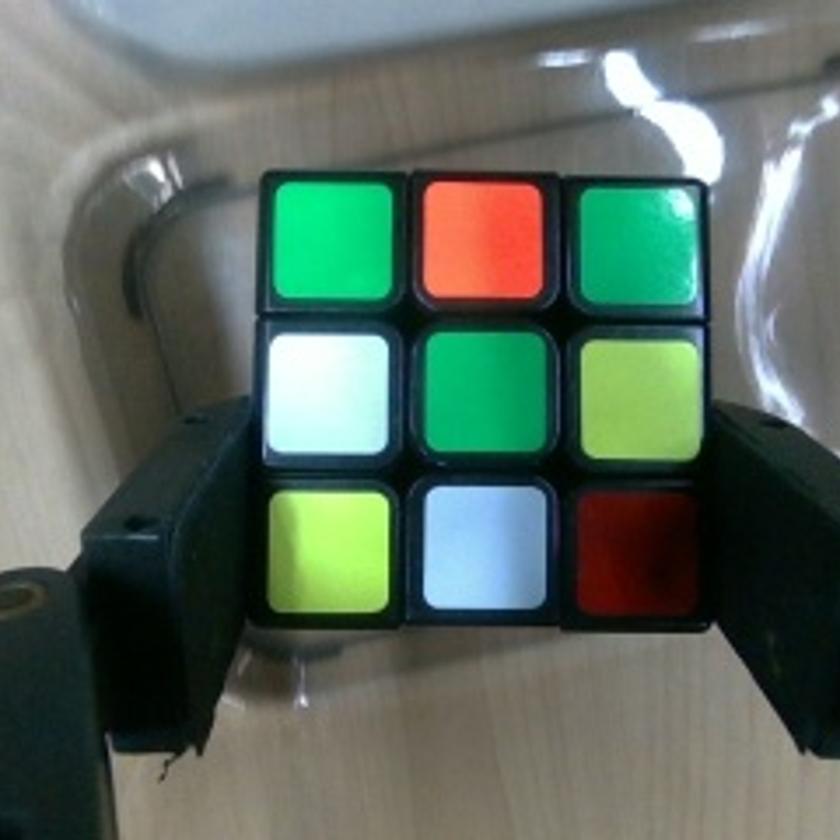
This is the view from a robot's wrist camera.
Is the colour-tiled cube at x=484, y=330 small enough across to fit a 110 millimeters opening? (Y/N)
Answer: Y
Report the depth value at the colour-tiled cube at x=484, y=330. Use a full sentence.
Answer: The colour-tiled cube at x=484, y=330 appears at a camera distance of 87 millimeters.
